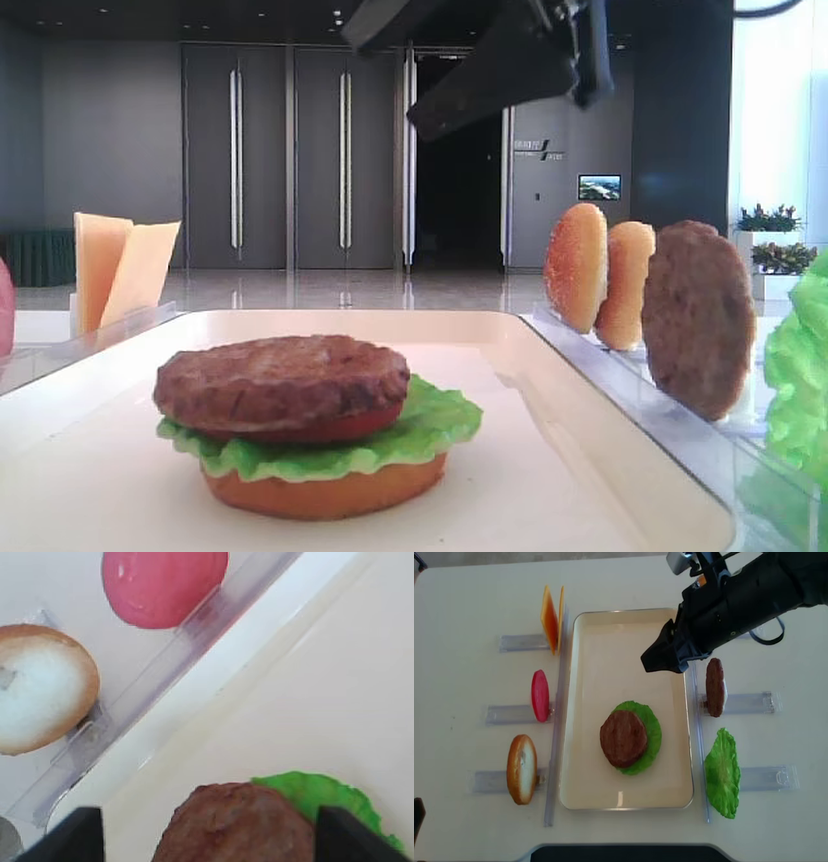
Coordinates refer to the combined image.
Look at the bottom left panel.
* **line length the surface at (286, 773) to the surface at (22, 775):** 0.228 meters
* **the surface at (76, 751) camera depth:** 0.376 meters
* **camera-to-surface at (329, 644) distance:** 0.297 meters
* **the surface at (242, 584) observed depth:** 0.335 meters
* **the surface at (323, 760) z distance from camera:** 0.276 meters
